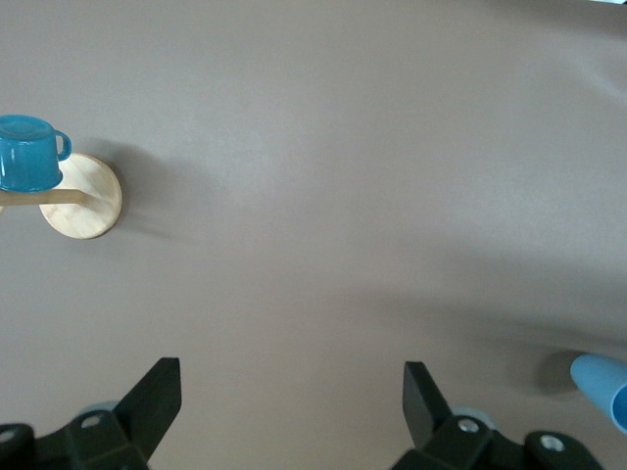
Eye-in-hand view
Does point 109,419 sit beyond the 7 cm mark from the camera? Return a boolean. True
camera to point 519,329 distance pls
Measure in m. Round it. 0.58 m
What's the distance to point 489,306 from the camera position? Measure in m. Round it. 0.58 m
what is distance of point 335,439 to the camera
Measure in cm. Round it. 62 cm
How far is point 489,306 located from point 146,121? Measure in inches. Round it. 23 in
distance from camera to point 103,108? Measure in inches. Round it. 23 in
